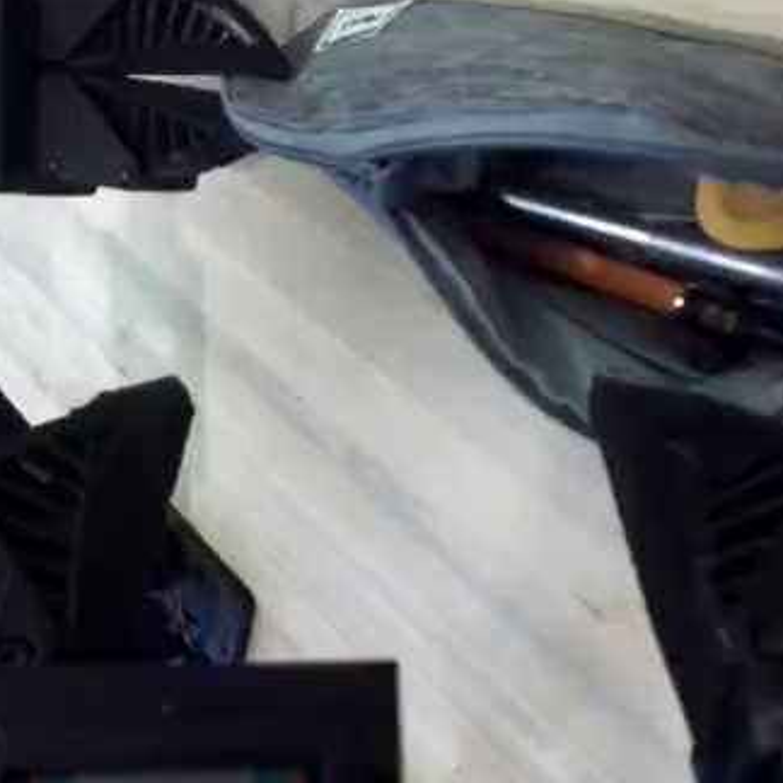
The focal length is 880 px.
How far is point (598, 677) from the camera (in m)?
0.36
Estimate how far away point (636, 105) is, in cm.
19.6
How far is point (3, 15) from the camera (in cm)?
32.6
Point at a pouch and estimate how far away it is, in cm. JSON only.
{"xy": [453, 93], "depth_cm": 23.2}
